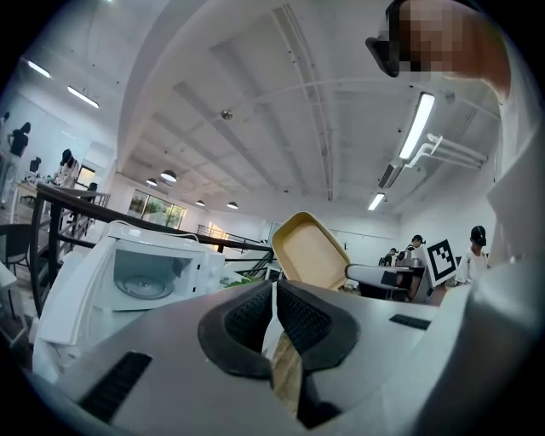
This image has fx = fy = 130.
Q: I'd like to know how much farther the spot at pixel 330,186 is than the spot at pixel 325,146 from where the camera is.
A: 1.33 m
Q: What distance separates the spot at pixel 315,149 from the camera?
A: 2.78 m
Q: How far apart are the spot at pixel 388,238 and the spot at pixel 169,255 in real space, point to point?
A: 5.71 m
